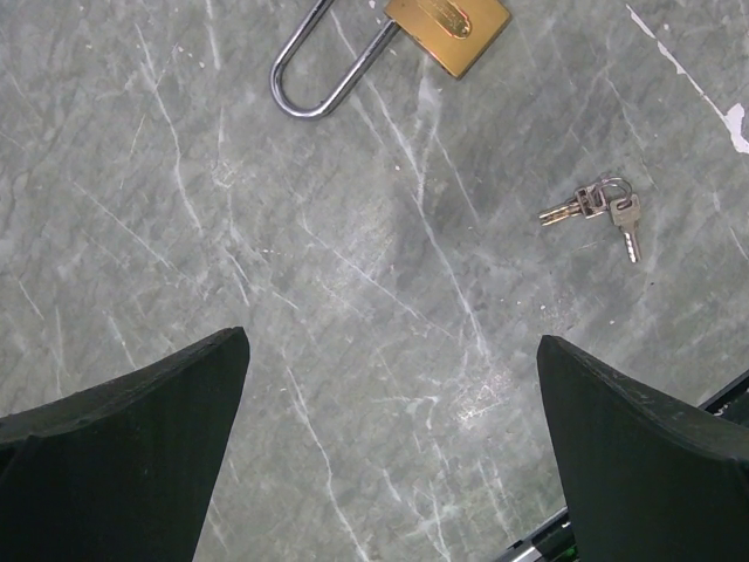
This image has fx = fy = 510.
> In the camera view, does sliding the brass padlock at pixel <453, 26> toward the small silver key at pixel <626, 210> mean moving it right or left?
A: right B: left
A
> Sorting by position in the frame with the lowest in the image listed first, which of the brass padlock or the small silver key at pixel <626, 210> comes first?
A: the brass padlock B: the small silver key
B
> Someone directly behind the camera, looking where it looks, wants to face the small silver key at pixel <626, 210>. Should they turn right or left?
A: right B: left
A
